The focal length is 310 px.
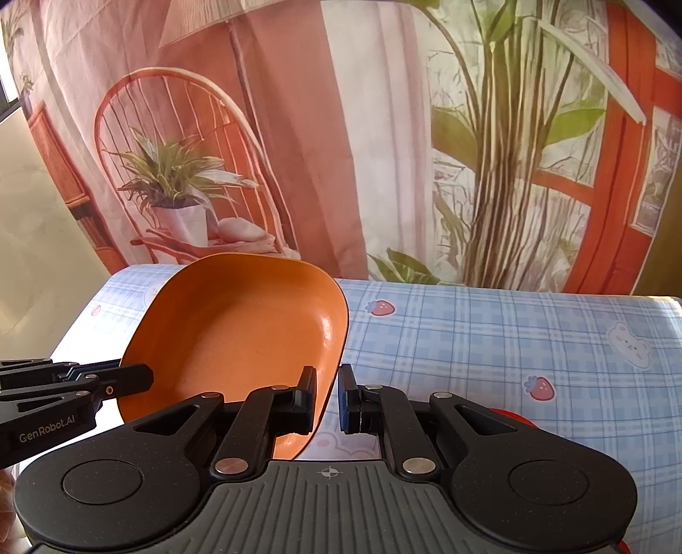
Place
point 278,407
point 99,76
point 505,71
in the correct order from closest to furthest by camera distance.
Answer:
point 278,407 → point 505,71 → point 99,76

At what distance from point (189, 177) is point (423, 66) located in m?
0.377

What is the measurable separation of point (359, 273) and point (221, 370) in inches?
13.05

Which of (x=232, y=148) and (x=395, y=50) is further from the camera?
(x=232, y=148)

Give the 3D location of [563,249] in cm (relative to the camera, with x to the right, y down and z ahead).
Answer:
(28.7, -5.6, 30.4)

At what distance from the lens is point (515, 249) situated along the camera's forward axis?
35.0 centimetres

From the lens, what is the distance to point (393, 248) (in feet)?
1.414

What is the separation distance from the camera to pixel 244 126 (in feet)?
1.169

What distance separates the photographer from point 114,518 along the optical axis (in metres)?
0.035

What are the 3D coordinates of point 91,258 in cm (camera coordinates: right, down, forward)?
(-80.7, -13.0, 87.9)

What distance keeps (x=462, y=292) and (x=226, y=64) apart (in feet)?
1.277

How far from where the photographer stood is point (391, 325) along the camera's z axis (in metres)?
0.322

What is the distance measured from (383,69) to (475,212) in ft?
0.631

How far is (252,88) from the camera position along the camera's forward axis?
0.312 metres

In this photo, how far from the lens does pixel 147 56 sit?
0.979 feet

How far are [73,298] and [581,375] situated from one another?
4.408ft

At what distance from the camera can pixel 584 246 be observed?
285mm

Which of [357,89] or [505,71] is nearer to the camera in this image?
[505,71]

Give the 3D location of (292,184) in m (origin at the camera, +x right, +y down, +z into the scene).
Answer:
(-0.045, -0.150, 0.409)

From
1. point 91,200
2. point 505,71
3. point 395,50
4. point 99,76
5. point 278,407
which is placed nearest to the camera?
point 278,407

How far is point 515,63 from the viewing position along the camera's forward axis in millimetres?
196

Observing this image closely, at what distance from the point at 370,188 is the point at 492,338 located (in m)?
0.225
